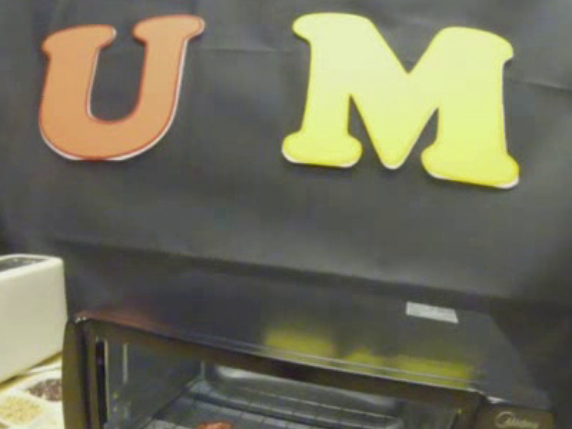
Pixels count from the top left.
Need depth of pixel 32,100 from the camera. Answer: 30.0 inches.
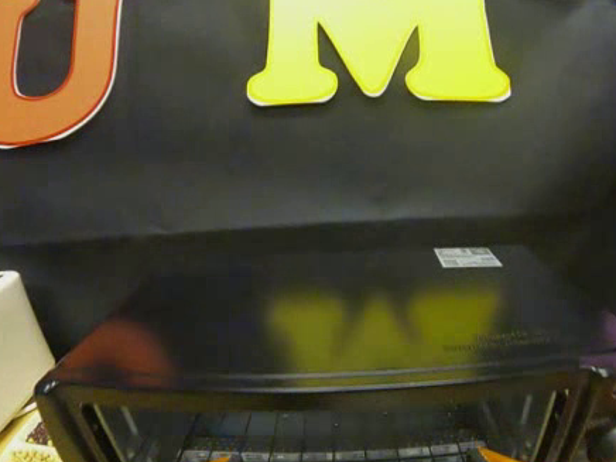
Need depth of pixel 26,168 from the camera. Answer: 19.9 inches.
